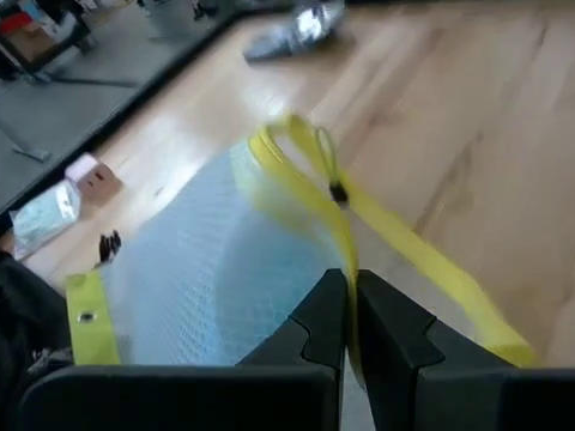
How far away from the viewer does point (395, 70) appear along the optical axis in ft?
1.324

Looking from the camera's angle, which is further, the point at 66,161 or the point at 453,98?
the point at 66,161

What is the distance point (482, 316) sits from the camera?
207mm

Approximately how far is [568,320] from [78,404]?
0.227 m

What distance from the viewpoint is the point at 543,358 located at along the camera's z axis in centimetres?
18.3

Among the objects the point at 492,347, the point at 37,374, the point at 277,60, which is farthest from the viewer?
the point at 277,60

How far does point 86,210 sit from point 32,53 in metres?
4.265

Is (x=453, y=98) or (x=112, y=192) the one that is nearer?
(x=453, y=98)

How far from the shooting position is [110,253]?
1.245 feet

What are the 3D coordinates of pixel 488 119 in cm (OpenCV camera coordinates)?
(16.2, -7.8, 30.2)

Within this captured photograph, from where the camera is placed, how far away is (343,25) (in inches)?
20.64

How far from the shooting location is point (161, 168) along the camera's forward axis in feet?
1.535

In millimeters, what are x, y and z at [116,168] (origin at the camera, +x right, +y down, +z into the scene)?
(-219, -61, 515)

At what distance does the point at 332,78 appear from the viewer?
44.3cm

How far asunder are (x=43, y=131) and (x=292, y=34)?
11.309 ft

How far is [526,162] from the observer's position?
26.1 cm

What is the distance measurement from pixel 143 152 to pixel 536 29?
1.515 feet
